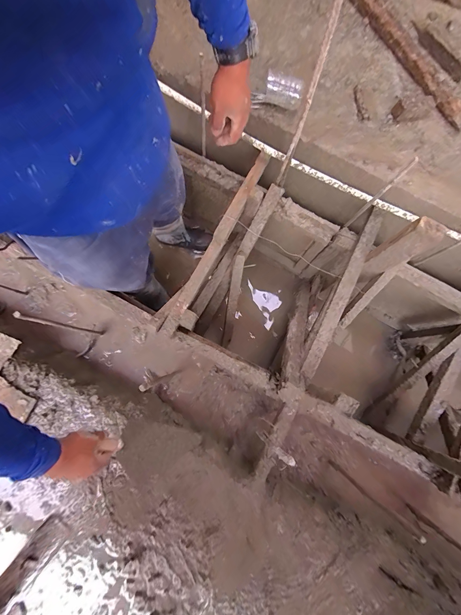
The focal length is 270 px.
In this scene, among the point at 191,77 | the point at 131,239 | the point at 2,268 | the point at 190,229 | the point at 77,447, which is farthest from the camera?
the point at 190,229

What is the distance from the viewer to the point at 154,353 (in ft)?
3.029

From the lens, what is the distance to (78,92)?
20.9 cm

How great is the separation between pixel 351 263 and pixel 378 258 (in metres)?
0.087

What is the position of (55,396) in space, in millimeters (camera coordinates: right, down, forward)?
(-483, 245, 749)

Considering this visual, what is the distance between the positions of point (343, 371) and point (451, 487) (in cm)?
63.8

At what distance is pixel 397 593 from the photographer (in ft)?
2.270

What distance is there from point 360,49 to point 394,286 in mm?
909

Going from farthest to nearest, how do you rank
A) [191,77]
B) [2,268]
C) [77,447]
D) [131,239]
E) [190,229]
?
[190,229], [2,268], [191,77], [131,239], [77,447]

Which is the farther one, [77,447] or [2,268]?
[2,268]

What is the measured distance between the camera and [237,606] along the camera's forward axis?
66.8 cm

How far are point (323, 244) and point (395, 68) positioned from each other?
616mm

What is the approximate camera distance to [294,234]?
1.038m

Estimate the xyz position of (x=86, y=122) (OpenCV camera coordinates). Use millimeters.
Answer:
(-126, -162, 237)

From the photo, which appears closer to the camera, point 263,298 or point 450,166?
point 450,166

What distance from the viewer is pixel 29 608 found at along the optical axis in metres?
0.634

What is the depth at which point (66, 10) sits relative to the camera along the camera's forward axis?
0.537 feet

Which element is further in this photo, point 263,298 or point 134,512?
point 263,298

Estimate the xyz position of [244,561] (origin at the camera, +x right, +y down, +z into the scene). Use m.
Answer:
(0.037, 0.648, 0.691)

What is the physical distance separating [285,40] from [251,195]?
1.816 ft

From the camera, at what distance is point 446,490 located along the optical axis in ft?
2.614

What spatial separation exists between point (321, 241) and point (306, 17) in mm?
746

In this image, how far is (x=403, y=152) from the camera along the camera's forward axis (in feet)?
2.957
